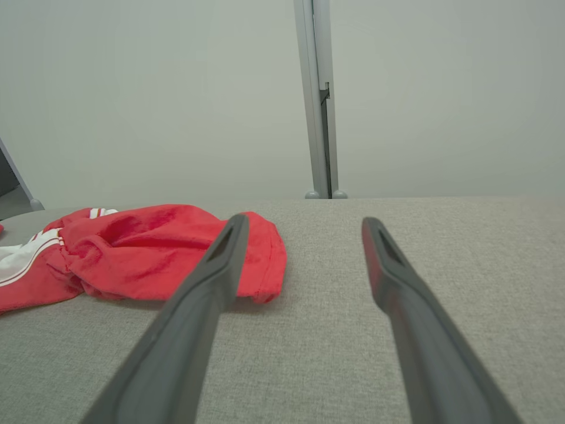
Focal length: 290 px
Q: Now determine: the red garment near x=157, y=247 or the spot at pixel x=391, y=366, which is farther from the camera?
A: the red garment near x=157, y=247
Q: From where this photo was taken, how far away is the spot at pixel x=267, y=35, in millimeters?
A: approximately 584 millimeters
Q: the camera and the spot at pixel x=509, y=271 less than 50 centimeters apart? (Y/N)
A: Y
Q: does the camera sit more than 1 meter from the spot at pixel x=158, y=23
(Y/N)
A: N
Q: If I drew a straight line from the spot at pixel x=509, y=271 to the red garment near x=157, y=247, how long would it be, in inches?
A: approximately 13.0 inches
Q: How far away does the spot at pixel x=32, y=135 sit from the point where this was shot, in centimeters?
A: approximately 87.6 centimeters
